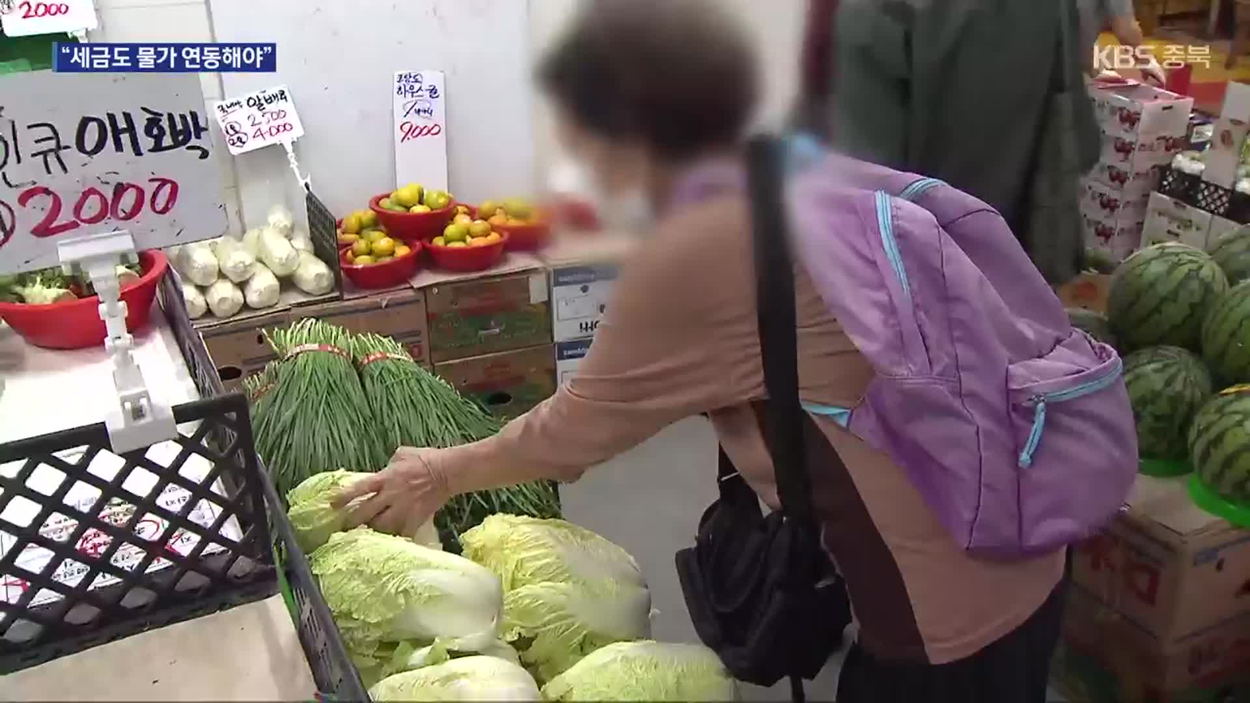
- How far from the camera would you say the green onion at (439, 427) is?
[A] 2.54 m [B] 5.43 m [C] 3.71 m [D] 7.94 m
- A
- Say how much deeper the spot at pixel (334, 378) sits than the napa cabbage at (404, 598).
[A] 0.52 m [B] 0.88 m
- A
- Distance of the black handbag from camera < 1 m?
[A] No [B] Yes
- A
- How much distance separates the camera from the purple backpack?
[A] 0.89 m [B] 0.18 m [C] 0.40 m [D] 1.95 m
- D
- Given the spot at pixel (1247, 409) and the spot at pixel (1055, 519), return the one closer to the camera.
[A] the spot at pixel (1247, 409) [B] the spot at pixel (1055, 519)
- B
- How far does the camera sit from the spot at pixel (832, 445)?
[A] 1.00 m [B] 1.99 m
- B
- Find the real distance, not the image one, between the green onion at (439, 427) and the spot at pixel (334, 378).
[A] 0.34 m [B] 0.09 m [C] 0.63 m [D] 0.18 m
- D
